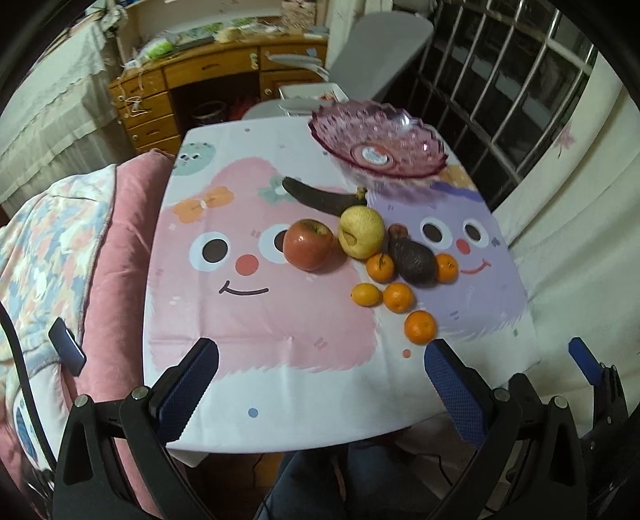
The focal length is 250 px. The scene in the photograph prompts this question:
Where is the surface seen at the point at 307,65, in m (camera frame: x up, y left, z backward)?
(0.898, 0.049, -0.797)

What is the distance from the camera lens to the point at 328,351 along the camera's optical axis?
30.3 cm

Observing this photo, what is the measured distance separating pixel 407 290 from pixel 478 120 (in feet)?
2.076

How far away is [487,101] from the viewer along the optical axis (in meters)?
0.446

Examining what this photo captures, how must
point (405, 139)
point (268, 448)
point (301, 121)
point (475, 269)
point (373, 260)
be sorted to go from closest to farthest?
1. point (268, 448)
2. point (373, 260)
3. point (475, 269)
4. point (405, 139)
5. point (301, 121)

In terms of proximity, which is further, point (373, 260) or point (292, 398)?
point (373, 260)

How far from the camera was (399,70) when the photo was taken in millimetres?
481

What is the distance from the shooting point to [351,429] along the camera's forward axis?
26.1 cm

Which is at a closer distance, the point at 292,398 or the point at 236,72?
the point at 292,398

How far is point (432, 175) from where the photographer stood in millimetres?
365

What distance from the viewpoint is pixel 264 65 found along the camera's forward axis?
2.883ft

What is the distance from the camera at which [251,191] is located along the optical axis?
0.404 m

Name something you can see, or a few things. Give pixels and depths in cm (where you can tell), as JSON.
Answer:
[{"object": "cartoon-face cloth", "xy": [256, 304], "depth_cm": 32.2}, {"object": "pink glass bowl", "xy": [378, 138]}, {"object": "dark avocado", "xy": [412, 258], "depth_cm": 31.6}, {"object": "blackened banana", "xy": [320, 196], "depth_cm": 37.1}, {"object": "yellow pear", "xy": [361, 232], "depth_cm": 30.6}, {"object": "red apple", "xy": [308, 244], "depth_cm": 30.6}]

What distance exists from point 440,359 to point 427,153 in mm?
479

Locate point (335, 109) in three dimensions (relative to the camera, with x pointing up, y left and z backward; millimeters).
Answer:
(354, -37, -452)

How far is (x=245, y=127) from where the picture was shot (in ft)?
1.619

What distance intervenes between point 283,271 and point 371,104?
0.441 meters

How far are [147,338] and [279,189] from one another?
0.326 metres
